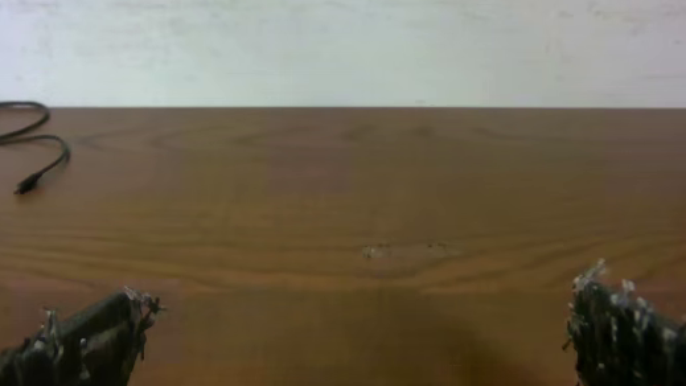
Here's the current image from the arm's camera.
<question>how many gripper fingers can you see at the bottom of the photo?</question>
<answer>there are two gripper fingers.</answer>
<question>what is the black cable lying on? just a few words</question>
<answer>the brown wooden surface</answer>
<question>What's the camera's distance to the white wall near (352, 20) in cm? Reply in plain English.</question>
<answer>Looking through the camera, the white wall near (352, 20) is about 54.8 centimeters away.</answer>
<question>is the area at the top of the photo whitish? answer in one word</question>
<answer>yes</answer>
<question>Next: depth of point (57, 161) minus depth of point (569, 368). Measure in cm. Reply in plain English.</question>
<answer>Measured from the camera, point (57, 161) sits behind point (569, 368) by 21.5 centimeters.</answer>
